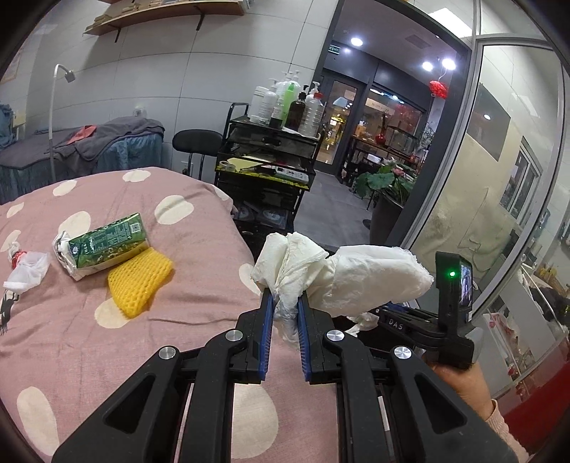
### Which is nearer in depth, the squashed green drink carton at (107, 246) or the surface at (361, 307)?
the surface at (361, 307)

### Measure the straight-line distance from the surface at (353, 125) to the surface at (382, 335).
4417 millimetres

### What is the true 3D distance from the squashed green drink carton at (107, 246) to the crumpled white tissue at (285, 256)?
245 millimetres

